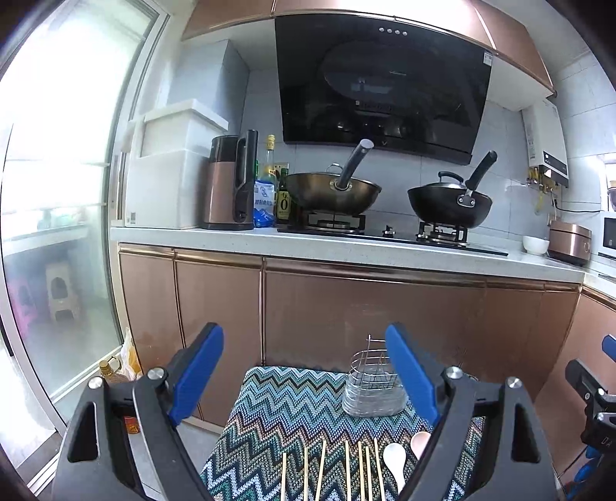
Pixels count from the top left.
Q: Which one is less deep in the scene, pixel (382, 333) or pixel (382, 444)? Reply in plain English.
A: Pixel (382, 444), by the look of it.
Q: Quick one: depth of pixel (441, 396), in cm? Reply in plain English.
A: It's about 6.1 centimetres away.
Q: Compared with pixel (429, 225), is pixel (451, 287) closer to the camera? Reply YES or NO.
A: YES.
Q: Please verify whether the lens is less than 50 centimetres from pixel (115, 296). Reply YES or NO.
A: NO.
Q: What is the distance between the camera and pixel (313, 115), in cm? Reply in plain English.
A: 86.8 centimetres, roughly.
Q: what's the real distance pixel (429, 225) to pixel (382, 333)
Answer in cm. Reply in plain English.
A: Around 47.3 centimetres.
